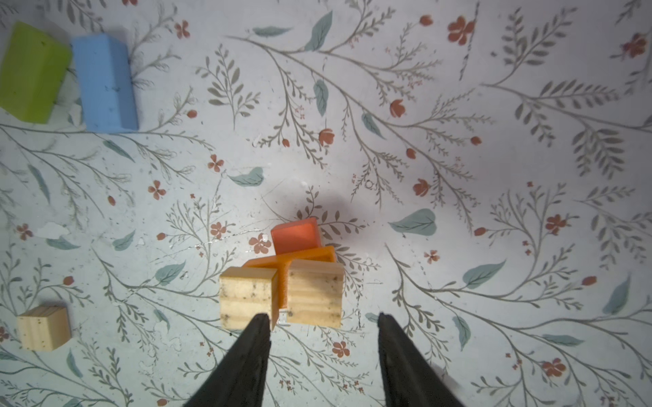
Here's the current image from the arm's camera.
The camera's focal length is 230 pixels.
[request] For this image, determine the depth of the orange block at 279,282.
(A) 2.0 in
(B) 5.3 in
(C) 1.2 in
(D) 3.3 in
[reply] B
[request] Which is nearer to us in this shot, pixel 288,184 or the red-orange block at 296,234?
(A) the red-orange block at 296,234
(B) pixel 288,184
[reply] A
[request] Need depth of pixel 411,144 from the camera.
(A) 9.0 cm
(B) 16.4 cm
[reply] B
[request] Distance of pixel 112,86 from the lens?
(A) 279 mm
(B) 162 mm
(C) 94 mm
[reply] B
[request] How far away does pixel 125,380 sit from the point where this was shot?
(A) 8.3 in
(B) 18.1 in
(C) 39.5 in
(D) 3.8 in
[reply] A
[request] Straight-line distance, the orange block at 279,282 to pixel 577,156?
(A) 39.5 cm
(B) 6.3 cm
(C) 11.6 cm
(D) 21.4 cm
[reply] D
